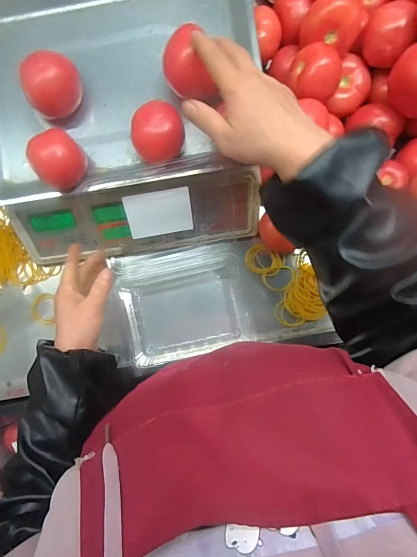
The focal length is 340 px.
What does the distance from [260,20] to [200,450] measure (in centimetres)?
50.8

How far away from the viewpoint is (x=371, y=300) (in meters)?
0.31

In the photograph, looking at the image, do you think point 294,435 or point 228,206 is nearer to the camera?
point 294,435

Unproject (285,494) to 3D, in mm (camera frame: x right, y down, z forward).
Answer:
(43, 122, 185)

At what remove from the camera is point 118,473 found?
0.21m

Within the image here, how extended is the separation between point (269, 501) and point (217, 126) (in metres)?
0.30

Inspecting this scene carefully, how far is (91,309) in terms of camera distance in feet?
1.26

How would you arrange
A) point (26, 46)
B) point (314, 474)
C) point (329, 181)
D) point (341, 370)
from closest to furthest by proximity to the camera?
point (314, 474) → point (341, 370) → point (329, 181) → point (26, 46)

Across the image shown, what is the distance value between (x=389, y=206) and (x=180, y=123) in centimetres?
22.7

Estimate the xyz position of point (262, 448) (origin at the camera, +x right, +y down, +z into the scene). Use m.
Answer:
(0.033, 0.107, 0.206)

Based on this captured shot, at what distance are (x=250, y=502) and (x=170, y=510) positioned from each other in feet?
0.15

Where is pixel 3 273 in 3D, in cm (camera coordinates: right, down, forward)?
(-30.4, -0.6, 47.9)

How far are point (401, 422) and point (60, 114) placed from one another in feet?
1.40

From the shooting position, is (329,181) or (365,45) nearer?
(329,181)

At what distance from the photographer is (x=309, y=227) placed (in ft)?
1.02

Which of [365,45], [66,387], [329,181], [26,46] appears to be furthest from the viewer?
[365,45]

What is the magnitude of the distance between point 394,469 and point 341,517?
3.8cm

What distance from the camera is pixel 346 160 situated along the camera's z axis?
0.28 metres

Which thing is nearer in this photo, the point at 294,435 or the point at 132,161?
the point at 294,435

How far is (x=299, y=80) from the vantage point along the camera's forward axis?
434 mm

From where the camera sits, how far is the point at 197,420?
8.98 inches

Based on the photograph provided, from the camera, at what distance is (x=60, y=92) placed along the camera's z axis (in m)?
0.37

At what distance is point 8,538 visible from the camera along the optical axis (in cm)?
27.8
